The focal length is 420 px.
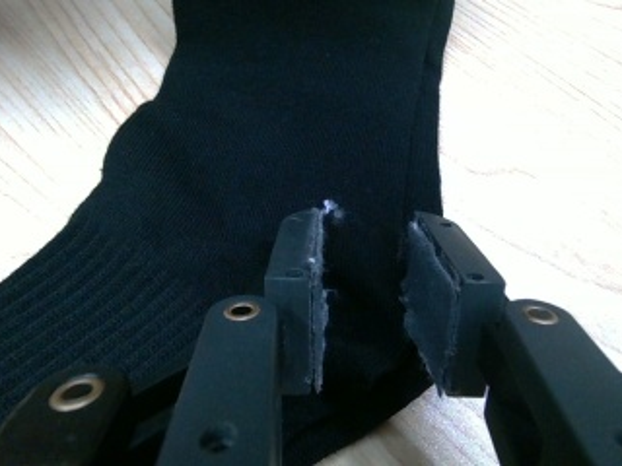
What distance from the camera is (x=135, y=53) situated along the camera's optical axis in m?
0.15

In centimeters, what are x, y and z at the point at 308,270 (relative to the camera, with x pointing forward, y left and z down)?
(7.2, 0.0, 0.6)

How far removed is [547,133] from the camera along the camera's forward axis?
0.429 ft

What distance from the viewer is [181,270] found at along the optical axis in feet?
0.33

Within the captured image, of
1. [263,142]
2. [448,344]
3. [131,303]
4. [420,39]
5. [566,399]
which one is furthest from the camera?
[420,39]

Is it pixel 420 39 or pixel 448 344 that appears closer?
pixel 448 344

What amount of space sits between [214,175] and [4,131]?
0.08 m

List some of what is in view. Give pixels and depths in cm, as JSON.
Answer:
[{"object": "sock", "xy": [241, 166], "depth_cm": 11.4}]

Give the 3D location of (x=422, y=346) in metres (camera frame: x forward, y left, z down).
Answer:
(0.082, -0.022, 0.022)

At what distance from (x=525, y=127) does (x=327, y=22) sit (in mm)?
76

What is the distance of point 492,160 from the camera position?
5.01 inches

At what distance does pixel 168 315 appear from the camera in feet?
0.31

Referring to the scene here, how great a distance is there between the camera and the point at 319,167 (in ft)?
0.37

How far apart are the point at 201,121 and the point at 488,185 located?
0.09 meters

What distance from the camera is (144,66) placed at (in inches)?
5.91

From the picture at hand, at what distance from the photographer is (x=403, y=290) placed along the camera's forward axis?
0.09 metres

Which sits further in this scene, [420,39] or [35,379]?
[420,39]

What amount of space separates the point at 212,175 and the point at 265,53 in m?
0.05
